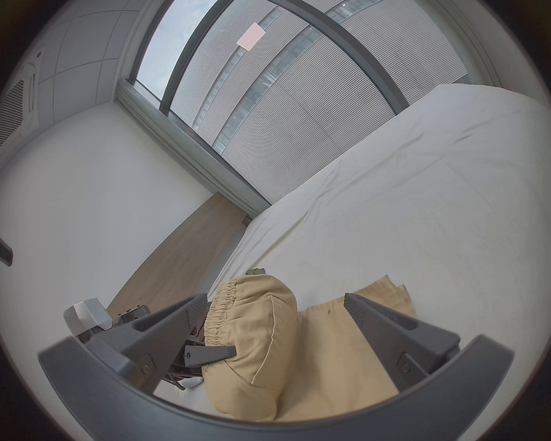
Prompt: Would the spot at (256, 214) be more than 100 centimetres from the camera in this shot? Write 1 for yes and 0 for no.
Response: 1

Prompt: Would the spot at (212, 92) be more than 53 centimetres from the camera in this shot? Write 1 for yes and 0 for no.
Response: 1

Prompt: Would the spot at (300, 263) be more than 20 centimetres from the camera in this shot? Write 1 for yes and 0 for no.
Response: 1

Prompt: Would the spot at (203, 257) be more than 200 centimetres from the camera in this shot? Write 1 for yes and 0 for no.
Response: 0

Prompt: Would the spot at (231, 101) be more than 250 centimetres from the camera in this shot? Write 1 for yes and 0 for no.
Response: 0

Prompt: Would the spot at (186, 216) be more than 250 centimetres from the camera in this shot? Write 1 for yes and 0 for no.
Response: 0

